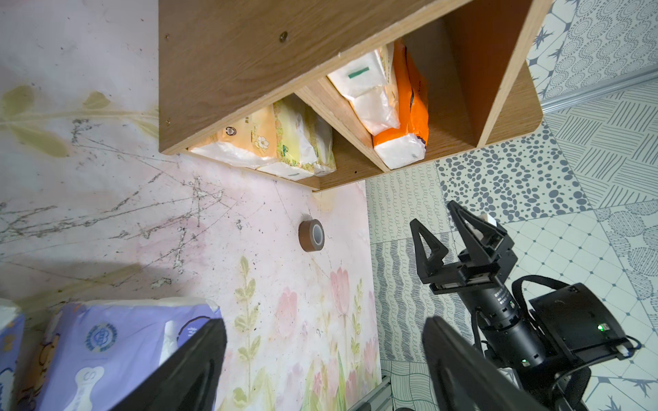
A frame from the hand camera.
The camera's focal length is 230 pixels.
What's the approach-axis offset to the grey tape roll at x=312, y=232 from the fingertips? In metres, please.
About 0.297 m.

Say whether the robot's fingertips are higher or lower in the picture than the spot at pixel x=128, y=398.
The robot's fingertips are higher in the picture.

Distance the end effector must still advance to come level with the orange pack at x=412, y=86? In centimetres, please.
30.6 cm or so.

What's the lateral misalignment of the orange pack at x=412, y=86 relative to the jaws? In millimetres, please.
Estimate: 128 mm to the right.

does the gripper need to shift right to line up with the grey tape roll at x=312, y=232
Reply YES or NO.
NO

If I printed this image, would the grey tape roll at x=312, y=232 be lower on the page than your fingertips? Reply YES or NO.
NO.

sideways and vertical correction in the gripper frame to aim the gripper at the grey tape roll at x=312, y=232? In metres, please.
It's 0.023 m to the left and 0.155 m down in the gripper's frame.

